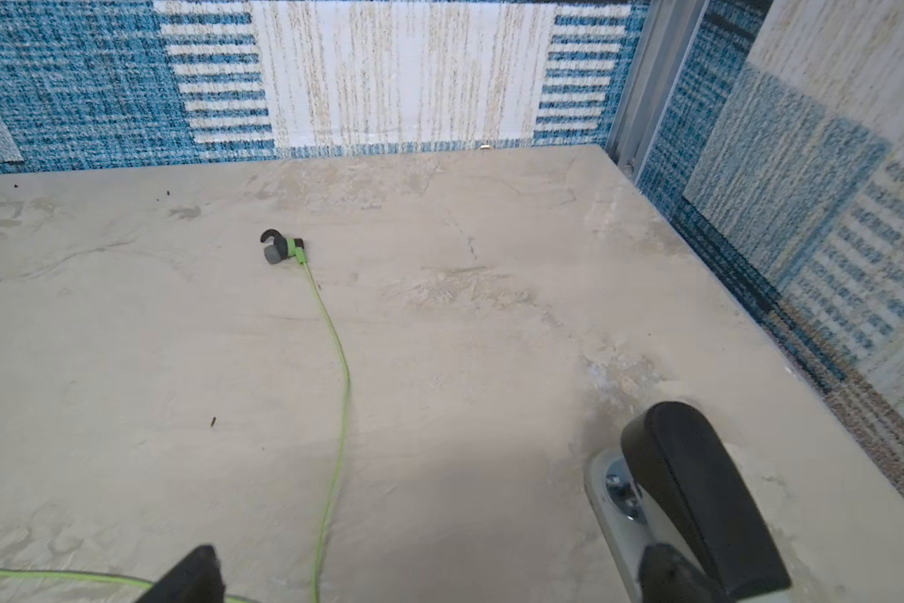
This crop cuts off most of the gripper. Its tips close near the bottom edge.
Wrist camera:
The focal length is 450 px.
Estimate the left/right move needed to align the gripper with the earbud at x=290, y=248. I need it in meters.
0.101m left.
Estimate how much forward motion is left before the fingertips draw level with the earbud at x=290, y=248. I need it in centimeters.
Around 23.7cm.
